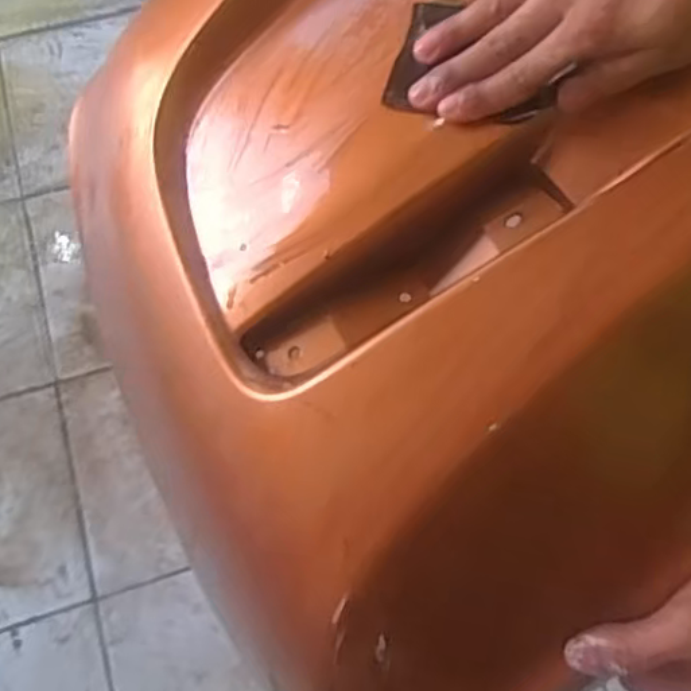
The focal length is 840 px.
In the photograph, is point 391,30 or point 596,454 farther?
point 391,30

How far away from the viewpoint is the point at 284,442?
41.3cm

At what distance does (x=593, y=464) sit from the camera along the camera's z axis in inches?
15.39

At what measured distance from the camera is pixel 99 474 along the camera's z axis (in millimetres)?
1279

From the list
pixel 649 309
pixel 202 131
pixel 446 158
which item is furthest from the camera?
pixel 202 131

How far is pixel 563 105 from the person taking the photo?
397mm

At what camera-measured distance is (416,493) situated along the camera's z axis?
0.389 m

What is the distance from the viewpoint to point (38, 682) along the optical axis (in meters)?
1.210

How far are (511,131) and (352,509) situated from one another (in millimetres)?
198

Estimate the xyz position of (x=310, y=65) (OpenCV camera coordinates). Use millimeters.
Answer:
(-19, -161, 471)

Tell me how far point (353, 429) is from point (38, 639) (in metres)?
0.987

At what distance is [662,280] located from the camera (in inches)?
14.84

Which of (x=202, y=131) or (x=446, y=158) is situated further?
(x=202, y=131)

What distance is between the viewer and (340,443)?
40.1cm

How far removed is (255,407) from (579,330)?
0.163 metres

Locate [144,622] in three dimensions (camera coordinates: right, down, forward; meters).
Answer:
(-0.266, 0.370, 1.224)

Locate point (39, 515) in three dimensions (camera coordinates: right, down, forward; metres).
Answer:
(-0.425, 0.233, 1.266)

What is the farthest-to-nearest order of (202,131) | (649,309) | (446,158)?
(202,131) → (446,158) → (649,309)

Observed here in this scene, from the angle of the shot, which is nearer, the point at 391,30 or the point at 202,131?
the point at 391,30

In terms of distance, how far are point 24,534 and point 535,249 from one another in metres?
1.069

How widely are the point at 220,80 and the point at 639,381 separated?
0.971 ft

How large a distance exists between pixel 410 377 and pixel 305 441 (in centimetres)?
6.0

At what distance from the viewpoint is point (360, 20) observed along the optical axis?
0.456 metres
